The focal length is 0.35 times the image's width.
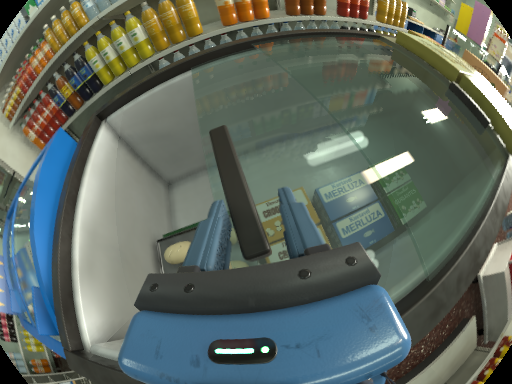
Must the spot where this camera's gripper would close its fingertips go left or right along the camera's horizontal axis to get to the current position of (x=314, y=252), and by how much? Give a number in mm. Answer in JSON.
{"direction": "right", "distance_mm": 28}

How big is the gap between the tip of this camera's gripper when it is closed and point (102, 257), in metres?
0.382

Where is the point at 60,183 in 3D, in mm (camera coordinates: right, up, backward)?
(-530, 23, -277)

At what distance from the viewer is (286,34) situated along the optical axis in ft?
1.230

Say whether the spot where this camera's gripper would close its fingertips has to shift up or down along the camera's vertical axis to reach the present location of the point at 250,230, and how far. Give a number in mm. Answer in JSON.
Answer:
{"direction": "down", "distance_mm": 18}

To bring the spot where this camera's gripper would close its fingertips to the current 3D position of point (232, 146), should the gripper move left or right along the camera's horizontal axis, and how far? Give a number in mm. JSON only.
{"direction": "left", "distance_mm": 24}

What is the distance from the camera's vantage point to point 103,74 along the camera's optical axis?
1.891ft

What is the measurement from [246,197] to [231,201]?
14mm

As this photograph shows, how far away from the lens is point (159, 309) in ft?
0.164

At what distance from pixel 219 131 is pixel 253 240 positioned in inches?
5.30

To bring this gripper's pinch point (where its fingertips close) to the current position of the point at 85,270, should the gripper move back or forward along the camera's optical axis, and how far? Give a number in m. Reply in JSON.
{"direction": "forward", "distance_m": 0.061}

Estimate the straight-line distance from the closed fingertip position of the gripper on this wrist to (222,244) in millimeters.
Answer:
46

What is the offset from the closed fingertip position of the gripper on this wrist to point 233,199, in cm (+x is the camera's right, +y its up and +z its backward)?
(-1.8, 0.7, -0.8)

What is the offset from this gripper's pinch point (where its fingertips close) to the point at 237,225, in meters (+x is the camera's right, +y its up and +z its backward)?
(-0.014, -0.015, 0.003)

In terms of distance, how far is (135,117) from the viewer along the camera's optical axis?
0.436m

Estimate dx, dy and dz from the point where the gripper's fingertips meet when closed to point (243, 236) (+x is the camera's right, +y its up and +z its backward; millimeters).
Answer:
(-8, -23, 8)

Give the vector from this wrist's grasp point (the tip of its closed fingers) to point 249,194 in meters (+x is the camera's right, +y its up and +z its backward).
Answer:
(-0.004, 0.011, -0.010)

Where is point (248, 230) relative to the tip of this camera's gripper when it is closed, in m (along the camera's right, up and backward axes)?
(-0.004, -0.018, 0.006)

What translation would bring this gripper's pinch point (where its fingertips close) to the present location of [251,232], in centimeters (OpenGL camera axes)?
(-0.2, -2.0, 0.7)
